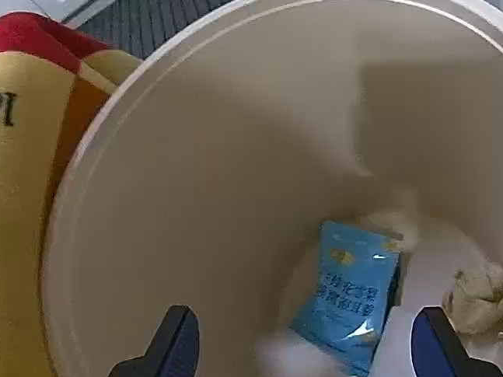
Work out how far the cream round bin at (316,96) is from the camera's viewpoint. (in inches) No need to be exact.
Maybe 13 in.

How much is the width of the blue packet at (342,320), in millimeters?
64 mm, roughly.

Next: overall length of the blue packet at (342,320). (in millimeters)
Approximately 112 mm.

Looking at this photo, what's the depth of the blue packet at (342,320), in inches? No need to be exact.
15 in from the camera.

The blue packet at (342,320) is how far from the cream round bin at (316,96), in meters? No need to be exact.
Straight line: 0.19 m.

